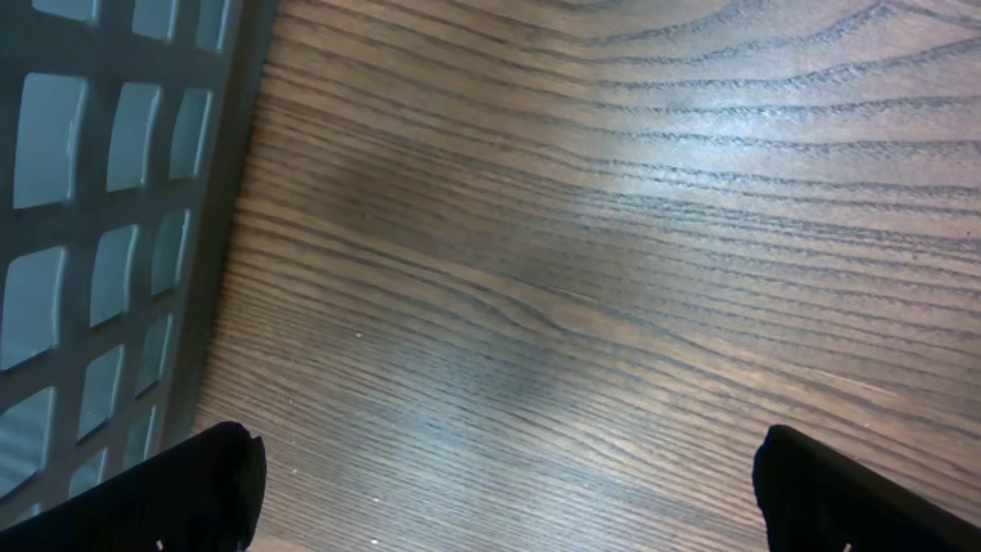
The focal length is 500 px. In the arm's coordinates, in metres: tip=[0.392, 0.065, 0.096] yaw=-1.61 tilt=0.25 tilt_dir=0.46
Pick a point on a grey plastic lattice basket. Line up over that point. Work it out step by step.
Grey plastic lattice basket: pixel (131, 71)
Where the gripper would land: (522, 301)
Offset right in the picture ≈ -0.082 m
Offset up in the picture ≈ 0.073 m
Picture right, in the arm's axes = (cos(yaw), sin(yaw)) = (cos(-1.61), sin(-1.61)) = (-0.039, -0.999)
Picture up, in the arm's axes = (-sin(yaw), cos(yaw)) = (0.999, -0.039)
Move = offset right · picture right + offset up · picture up = -0.082 · (-0.039, -0.999) + 0.073 · (0.999, -0.039) = (0.076, 0.079) m
New position = tip + move = (0.392, 0.065) + (0.076, 0.079) = (0.468, 0.144) m
Length of the move = √(0.076² + 0.079²) = 0.110 m
Lined up already (within 0.02 m)? 0.110 ≥ 0.02, so no
